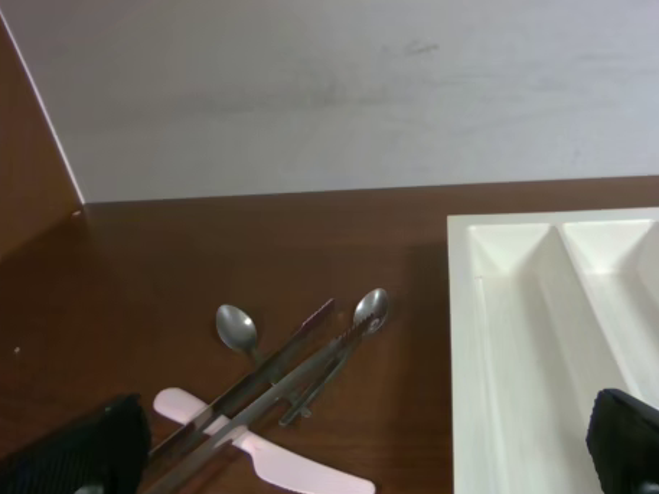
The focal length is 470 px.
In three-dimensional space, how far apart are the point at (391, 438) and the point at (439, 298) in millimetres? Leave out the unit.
145

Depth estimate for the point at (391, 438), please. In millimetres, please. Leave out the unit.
282

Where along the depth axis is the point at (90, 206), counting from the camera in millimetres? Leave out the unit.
726

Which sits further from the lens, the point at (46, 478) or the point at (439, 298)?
point at (439, 298)

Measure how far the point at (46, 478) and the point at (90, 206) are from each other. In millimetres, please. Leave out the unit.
731

